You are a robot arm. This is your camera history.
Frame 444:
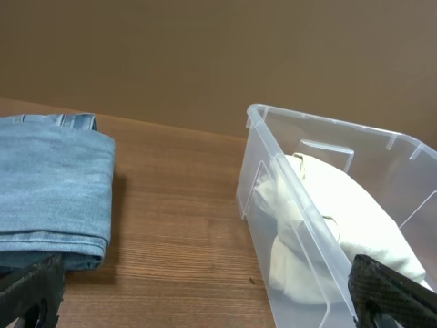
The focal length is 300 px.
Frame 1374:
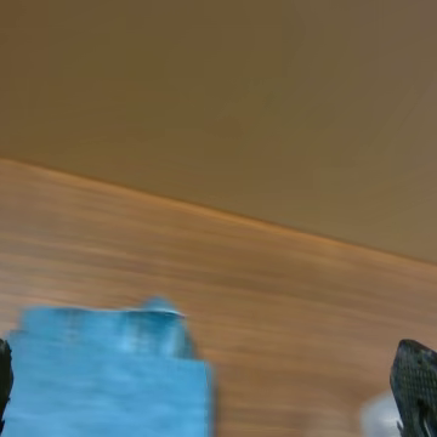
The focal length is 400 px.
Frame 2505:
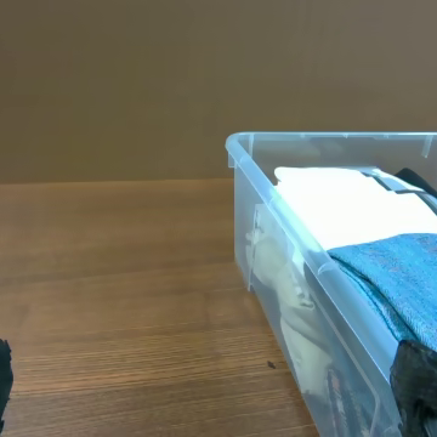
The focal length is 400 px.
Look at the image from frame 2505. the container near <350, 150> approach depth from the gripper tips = 35.9 cm
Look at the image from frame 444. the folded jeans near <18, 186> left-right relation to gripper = left
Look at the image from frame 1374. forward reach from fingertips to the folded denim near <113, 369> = 16.0 cm
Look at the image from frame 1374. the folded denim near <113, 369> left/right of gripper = left
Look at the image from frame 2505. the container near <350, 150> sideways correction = right by 16.1 cm
